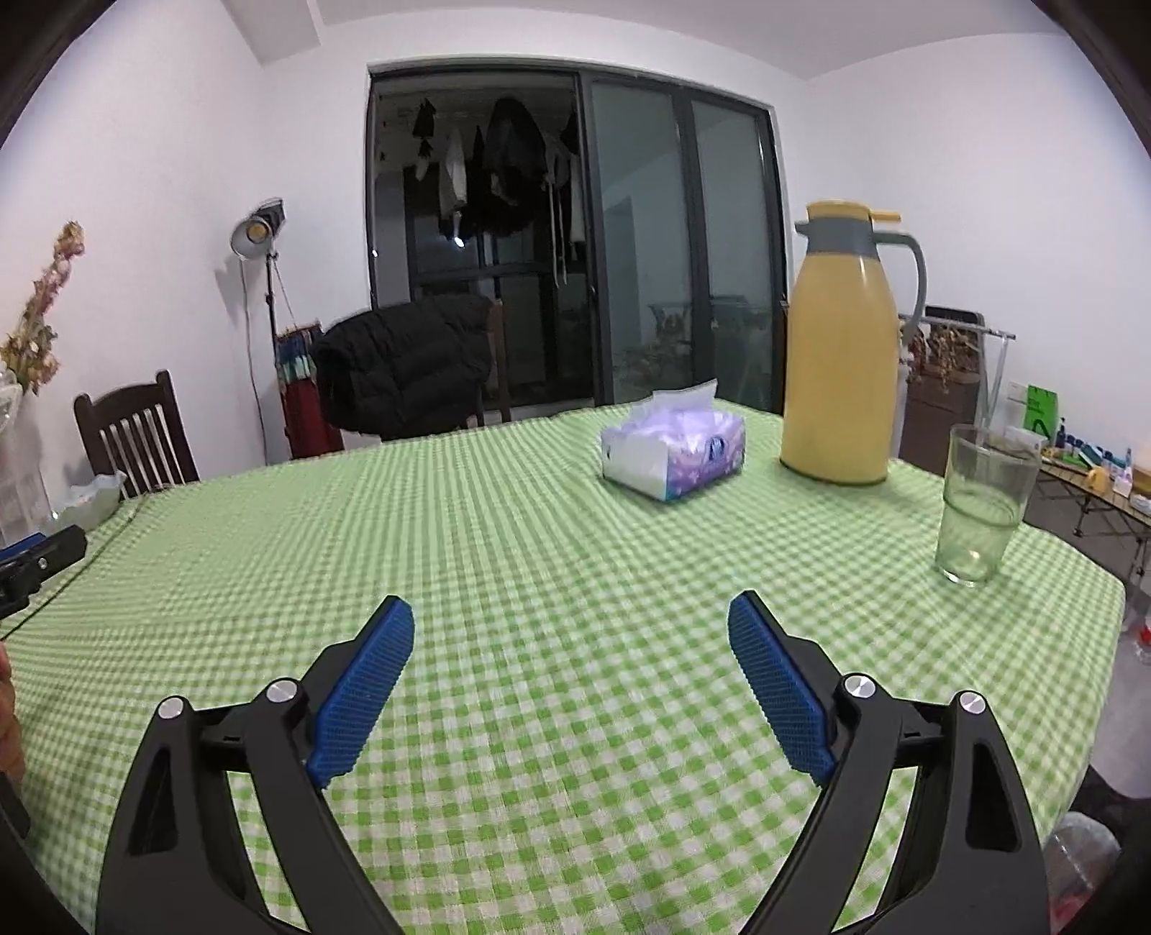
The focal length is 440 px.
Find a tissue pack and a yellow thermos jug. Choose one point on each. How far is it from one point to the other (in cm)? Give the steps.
Tissue pack: pixel (672, 449), depth ≈ 39.1 cm
Yellow thermos jug: pixel (838, 353), depth ≈ 38.2 cm
Offset across the image ≈ 20.9 cm
Depth offset = 39.1 - 38.2 = 0.9 cm
Distance = √(offset across the image² + depth offset²) = √(20.9² + 0.9²) = 20.9 cm
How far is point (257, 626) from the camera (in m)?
0.25
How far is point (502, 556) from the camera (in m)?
0.35
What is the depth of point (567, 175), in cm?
273.3
